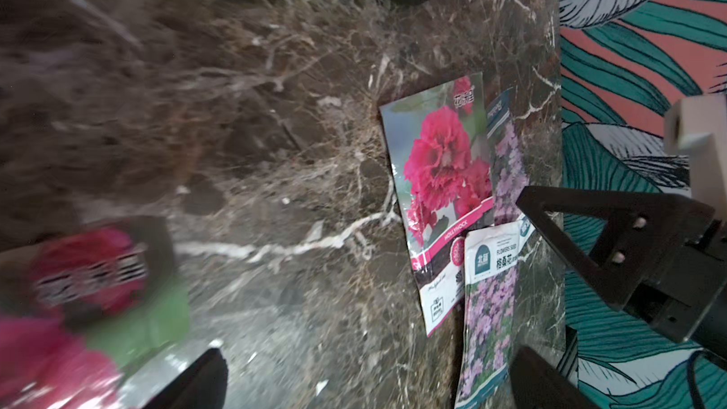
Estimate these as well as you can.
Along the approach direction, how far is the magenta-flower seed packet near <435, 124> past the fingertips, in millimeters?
About 149 millimeters
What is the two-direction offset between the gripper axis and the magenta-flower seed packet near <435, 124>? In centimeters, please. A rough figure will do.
5 centimeters right, 3 centimeters up
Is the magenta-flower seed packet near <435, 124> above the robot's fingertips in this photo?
Yes
